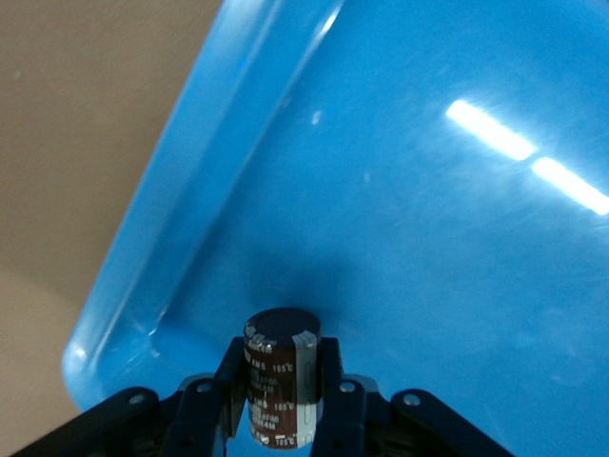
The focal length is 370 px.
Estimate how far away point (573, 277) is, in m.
0.15
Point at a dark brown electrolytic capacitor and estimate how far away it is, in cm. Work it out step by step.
Location: (282, 335)
Opposite edges: (248, 378), (316, 378)
Size in the image = 316 − 248 = 68 px
Physical size ≈ 2.5 cm
Depth = focal length × physical size / size in the image = 370 × 2.5 / 68 = 13.6 cm
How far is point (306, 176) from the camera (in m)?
0.14
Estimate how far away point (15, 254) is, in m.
0.17
